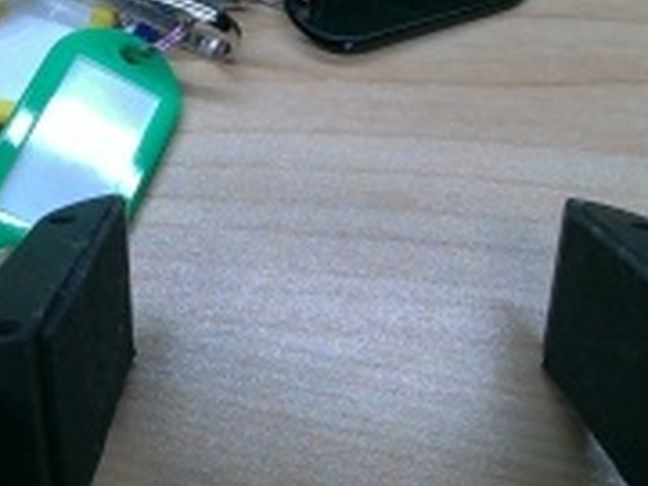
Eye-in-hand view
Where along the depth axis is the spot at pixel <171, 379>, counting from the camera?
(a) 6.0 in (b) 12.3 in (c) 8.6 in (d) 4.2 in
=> d
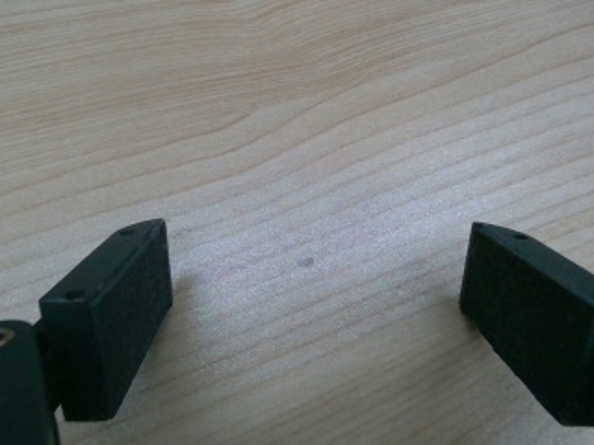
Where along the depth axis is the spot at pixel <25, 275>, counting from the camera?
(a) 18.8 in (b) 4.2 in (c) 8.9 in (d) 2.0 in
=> b
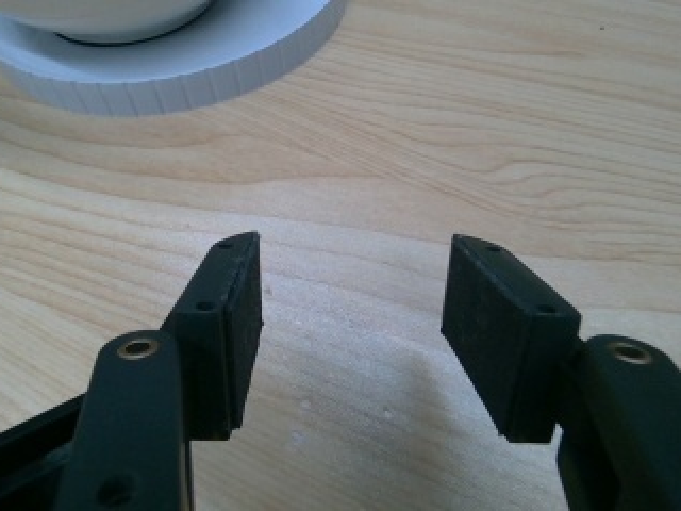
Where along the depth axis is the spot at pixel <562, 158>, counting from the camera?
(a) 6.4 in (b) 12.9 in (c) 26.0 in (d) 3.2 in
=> a
